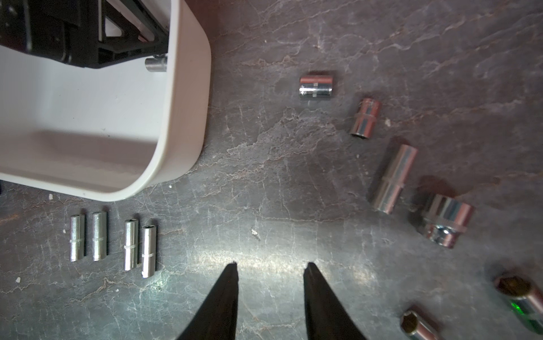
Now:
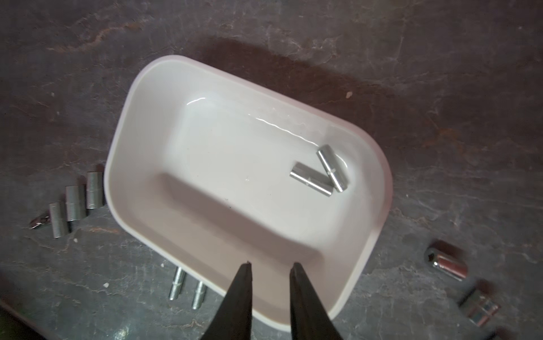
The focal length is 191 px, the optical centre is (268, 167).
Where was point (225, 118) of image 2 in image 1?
hidden
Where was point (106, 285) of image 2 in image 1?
[18, 279]
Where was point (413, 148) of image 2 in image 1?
out of view
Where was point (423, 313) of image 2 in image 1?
[320, 160]
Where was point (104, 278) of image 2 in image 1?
[15, 272]
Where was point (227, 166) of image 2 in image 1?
[96, 94]
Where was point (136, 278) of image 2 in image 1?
[44, 258]
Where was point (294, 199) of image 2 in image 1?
[162, 95]
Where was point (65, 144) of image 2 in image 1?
out of view
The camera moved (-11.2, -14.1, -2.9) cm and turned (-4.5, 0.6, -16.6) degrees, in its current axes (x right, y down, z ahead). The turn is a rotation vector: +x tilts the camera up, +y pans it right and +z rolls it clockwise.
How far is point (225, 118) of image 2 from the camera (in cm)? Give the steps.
Same point in image 1: hidden, so can't triangulate
Depth by eye ≈ 22.9 cm
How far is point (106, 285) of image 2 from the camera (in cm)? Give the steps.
Same point in image 1: (18, 279)
Lens distortion: small, but non-square pixels can throw off triangulation
Depth by eye ≈ 27.5 cm
